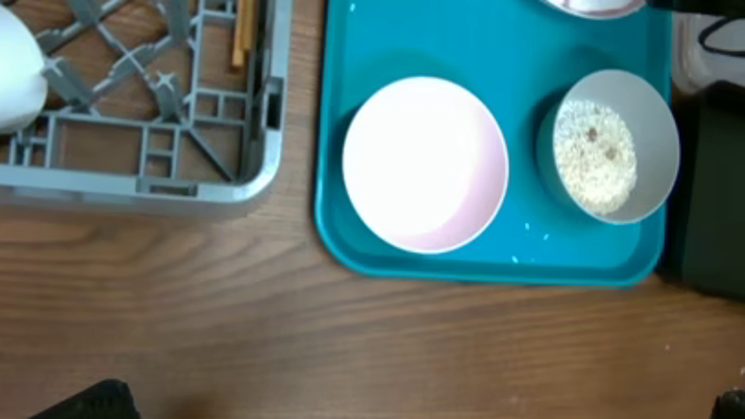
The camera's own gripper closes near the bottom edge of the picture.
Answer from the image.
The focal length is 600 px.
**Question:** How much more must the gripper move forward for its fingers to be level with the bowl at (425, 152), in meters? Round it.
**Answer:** 0.33

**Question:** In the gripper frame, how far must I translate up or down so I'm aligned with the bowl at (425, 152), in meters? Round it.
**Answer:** down: 0.09

